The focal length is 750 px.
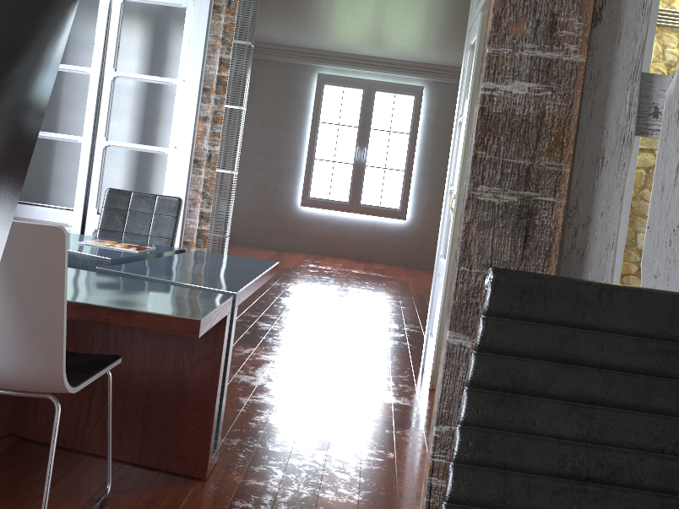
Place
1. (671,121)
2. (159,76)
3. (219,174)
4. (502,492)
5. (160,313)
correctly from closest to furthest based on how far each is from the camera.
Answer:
(502,492)
(671,121)
(160,313)
(219,174)
(159,76)

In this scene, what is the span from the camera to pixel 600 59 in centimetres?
135

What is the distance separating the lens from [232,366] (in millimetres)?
4291

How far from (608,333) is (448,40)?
27.4 ft

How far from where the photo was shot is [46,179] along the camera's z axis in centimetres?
503

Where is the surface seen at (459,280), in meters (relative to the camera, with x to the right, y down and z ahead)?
(0.22, 0.05, 1.36)

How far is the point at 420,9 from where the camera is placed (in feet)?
24.9

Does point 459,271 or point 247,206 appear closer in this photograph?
point 459,271

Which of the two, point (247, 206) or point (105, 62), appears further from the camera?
point (247, 206)

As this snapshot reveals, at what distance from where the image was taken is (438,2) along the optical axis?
723 cm

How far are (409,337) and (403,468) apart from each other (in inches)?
108

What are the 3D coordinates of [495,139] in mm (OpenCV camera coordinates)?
(282, -207, 1338)

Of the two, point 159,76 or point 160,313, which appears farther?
point 159,76

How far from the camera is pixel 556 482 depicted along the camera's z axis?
1.04m

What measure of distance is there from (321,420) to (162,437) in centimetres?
99

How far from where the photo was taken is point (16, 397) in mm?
2888

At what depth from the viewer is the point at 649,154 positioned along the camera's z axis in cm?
478

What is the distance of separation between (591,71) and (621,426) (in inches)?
25.8

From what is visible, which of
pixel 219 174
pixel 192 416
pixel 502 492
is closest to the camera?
pixel 502 492

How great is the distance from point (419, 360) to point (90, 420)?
2.70 m

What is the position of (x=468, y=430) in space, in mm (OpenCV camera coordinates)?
(179, 244, 1057)

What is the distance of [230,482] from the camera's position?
8.99 feet

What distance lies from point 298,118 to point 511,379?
33.7 ft
